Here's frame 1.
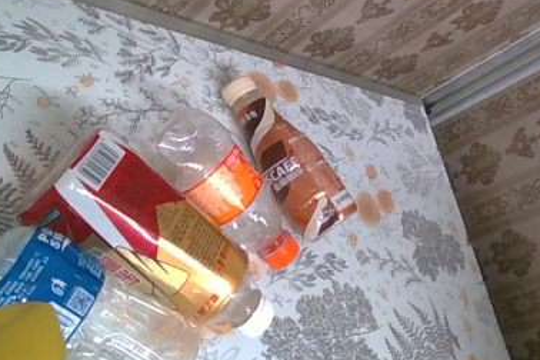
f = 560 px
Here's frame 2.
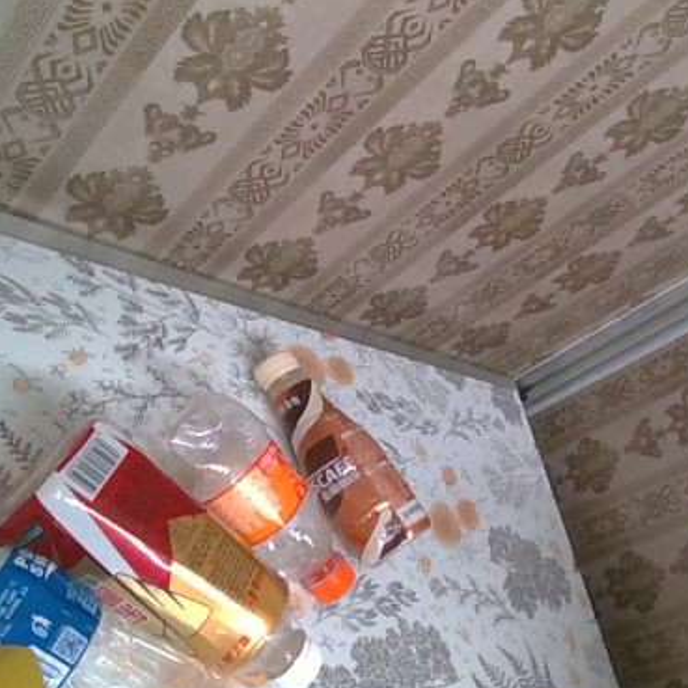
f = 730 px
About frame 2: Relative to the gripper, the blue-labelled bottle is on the left.
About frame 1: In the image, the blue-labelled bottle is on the left.
